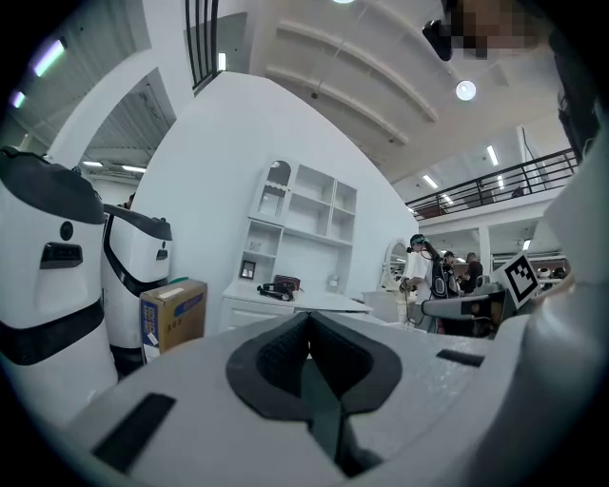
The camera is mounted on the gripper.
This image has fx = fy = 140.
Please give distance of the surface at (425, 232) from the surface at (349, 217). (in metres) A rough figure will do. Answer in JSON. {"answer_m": 3.71}
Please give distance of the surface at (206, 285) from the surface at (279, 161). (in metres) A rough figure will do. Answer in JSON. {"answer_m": 1.27}
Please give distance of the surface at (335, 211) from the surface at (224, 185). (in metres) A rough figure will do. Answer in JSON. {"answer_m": 1.15}
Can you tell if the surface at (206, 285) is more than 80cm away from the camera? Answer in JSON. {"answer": true}
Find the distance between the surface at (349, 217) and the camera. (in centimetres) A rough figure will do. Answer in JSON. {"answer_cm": 150}
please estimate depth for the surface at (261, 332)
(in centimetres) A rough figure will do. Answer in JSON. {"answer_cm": 7}
